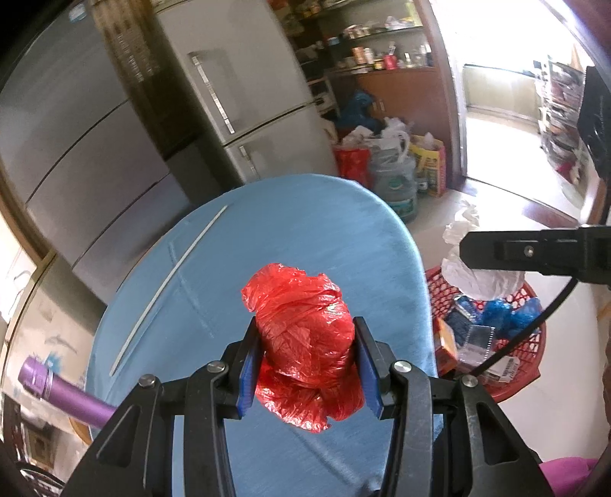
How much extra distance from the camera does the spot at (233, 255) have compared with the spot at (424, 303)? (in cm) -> 20.7 centimeters
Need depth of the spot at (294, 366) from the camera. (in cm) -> 8.3 centimeters
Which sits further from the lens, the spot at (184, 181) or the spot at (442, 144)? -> the spot at (184, 181)
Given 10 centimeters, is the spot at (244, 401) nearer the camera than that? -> yes
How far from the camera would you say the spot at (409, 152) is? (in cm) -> 105.6 centimeters
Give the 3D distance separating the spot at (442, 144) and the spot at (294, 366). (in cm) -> 146.2 centimeters
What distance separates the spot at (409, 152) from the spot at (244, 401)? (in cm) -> 130.4 centimeters
